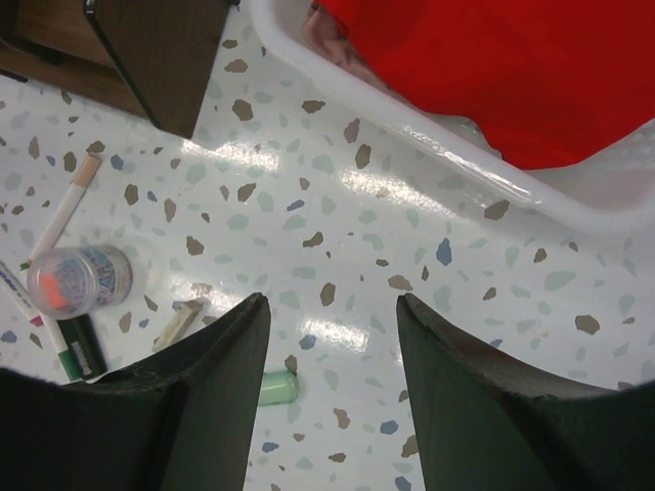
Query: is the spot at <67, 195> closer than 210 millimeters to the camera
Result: No.
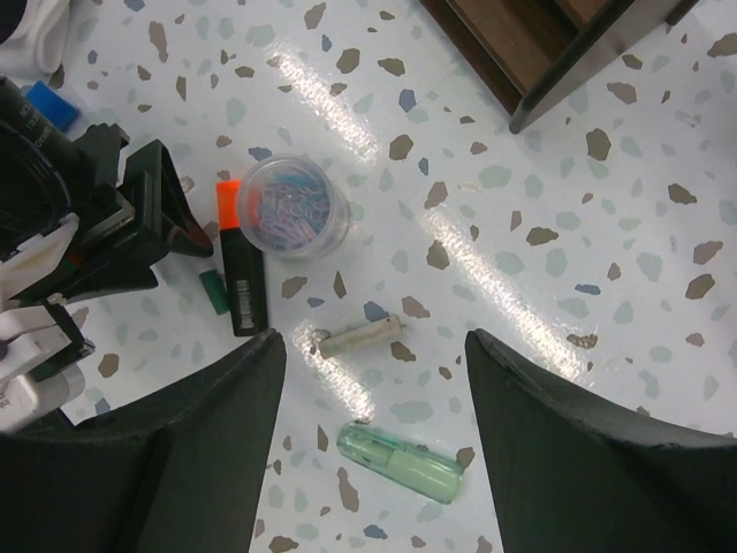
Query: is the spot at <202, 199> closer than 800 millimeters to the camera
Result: Yes.
